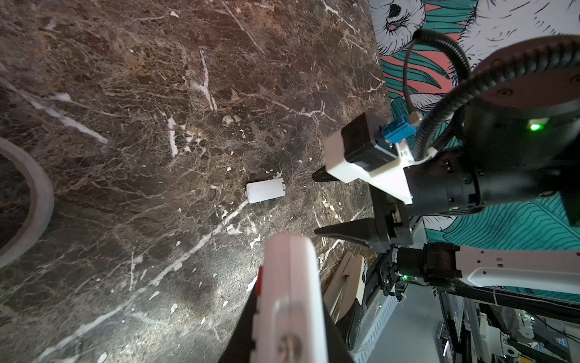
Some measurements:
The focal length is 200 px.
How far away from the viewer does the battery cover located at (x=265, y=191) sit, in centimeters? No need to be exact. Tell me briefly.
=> The battery cover located at (x=265, y=191) is at a depth of 28 centimeters.
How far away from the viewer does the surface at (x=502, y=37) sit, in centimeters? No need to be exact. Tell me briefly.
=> The surface at (x=502, y=37) is at a depth of 52 centimeters.
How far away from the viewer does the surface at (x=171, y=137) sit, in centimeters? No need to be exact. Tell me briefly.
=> The surface at (x=171, y=137) is at a depth of 22 centimeters.
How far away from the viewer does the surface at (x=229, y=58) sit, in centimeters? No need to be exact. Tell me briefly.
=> The surface at (x=229, y=58) is at a depth of 28 centimeters.
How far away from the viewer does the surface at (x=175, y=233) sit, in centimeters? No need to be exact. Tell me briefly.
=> The surface at (x=175, y=233) is at a depth of 21 centimeters.
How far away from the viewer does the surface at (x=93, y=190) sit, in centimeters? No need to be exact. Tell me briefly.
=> The surface at (x=93, y=190) is at a depth of 17 centimeters.
